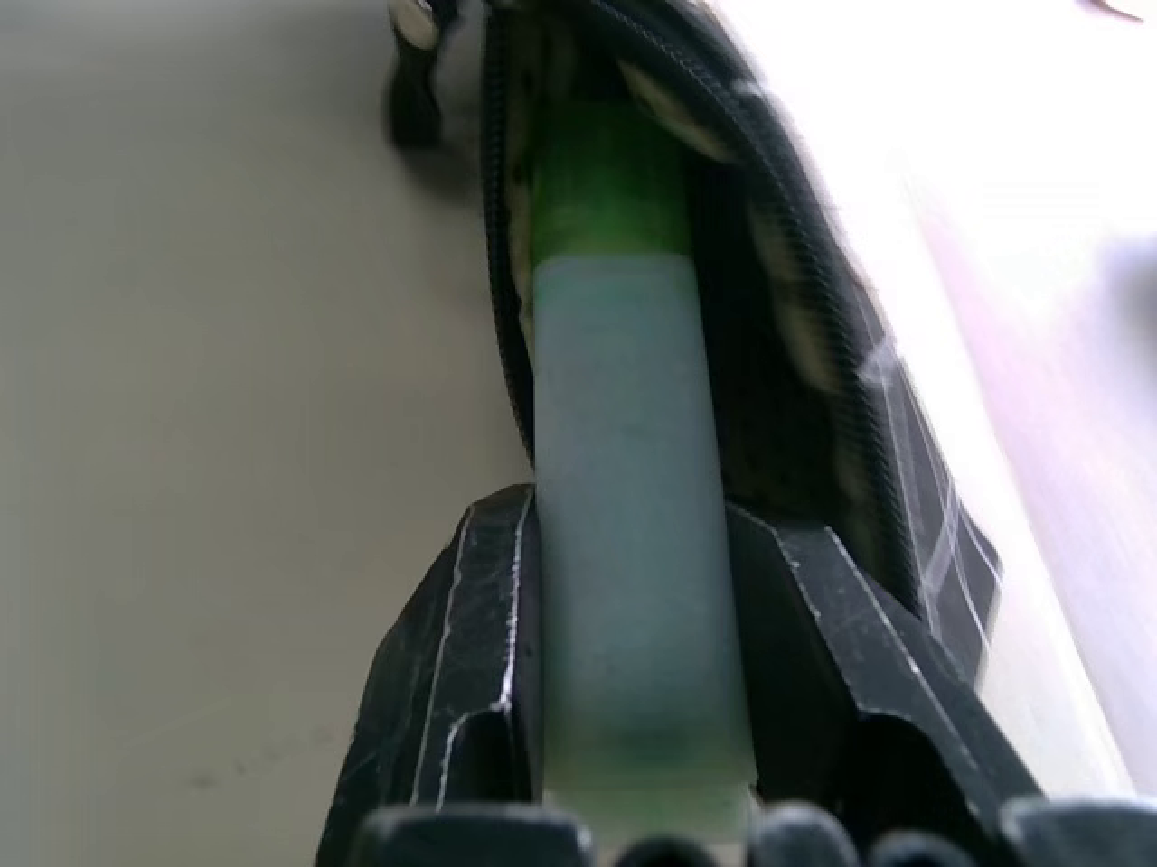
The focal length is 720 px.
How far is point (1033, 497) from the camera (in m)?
0.231
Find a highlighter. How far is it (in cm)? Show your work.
Pixel: (633, 526)
Edge pixels: (535, 474), (718, 467)
Span in pixels = √((718 − 535)² + (474 − 467)²) = 183 px
Physical span ≈ 2.3 cm
Distance from the camera = focal length × physical span ÷ span in pixels = 720 × 2.3 ÷ 183 = 9.0 cm
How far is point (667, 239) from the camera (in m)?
0.099
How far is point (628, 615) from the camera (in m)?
0.079
